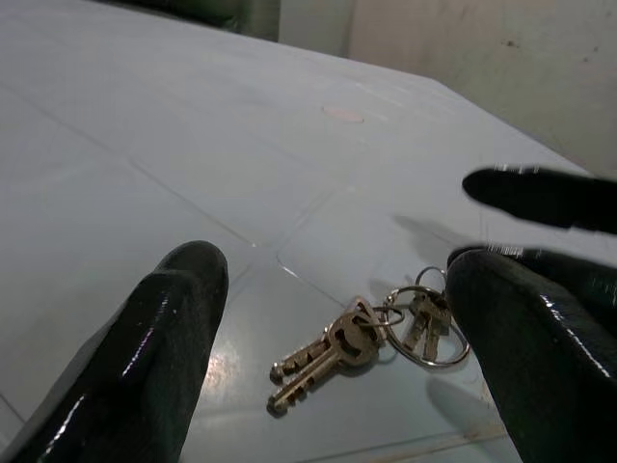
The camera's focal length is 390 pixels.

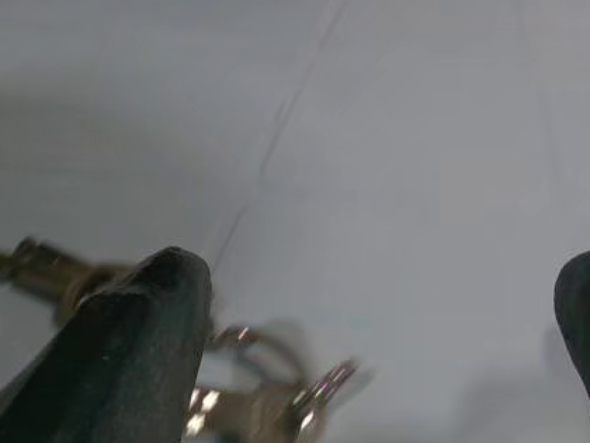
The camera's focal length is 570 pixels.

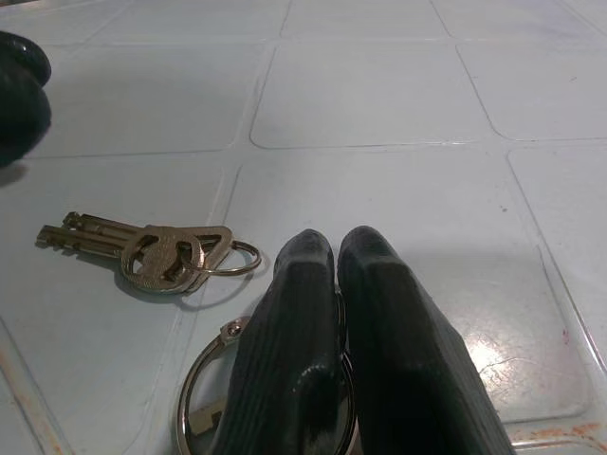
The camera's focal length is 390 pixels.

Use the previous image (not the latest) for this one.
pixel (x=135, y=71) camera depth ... 24.9 cm
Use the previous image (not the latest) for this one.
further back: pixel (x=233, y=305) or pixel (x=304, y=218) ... pixel (x=304, y=218)
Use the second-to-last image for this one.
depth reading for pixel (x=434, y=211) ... 18.9 cm
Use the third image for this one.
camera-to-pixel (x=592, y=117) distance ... 18.0 cm
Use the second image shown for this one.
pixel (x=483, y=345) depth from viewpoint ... 14.4 cm
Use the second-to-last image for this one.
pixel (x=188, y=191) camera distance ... 18.8 cm
